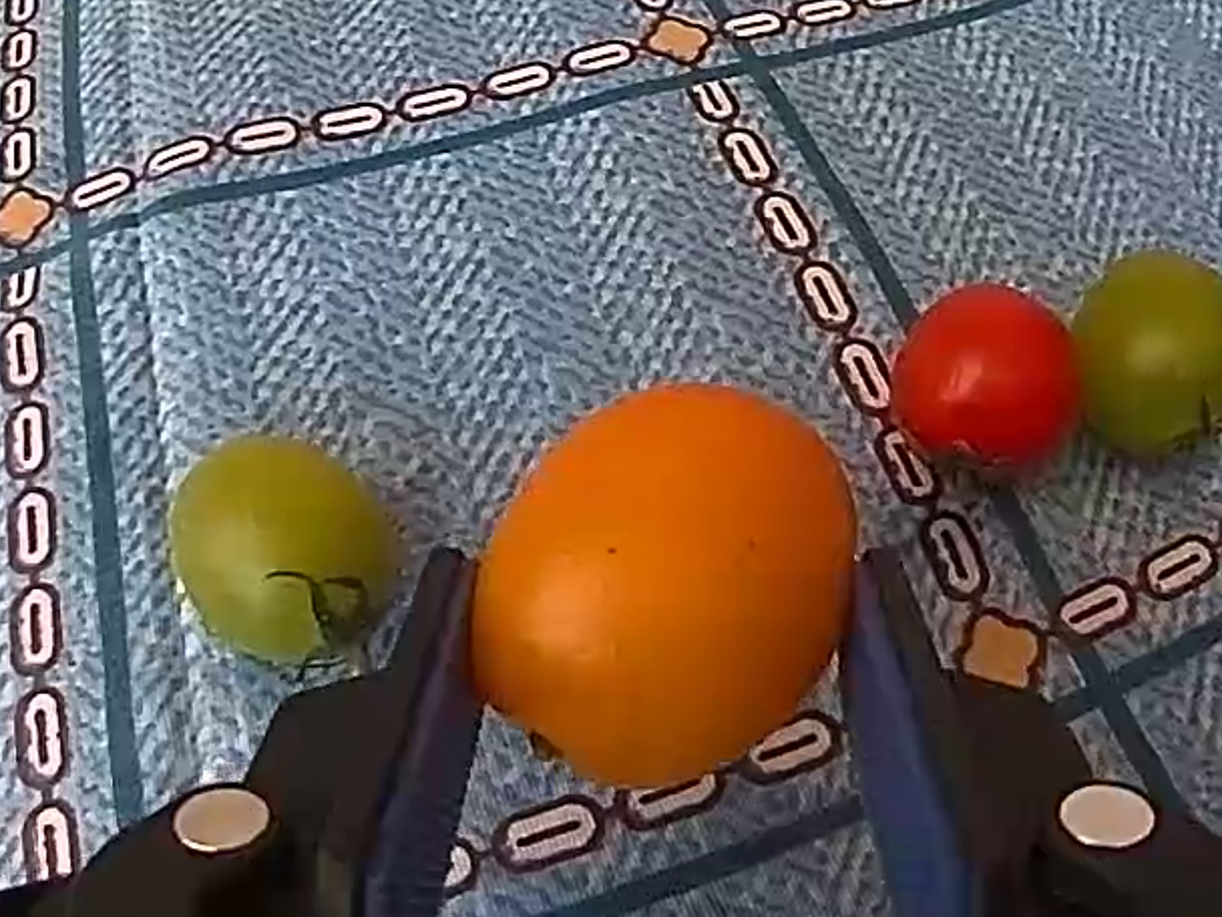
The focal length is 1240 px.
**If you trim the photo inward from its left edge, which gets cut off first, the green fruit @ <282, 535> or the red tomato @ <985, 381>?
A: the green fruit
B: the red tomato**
A

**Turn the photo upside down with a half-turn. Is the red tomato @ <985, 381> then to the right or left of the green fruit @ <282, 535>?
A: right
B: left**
B

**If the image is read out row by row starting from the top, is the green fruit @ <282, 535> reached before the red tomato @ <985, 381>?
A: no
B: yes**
A

